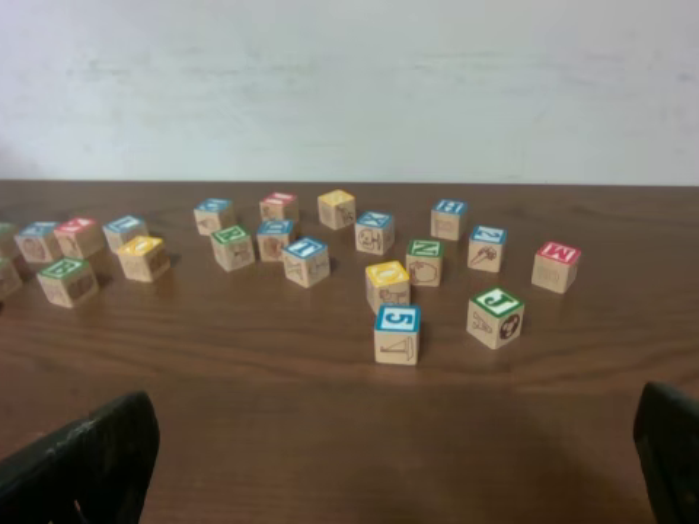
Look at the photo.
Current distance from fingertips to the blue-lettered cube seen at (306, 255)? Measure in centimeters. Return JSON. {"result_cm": 32.7}
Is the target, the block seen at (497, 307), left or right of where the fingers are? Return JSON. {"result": "right"}
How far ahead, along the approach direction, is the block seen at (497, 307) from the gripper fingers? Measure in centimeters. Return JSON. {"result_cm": 22.8}
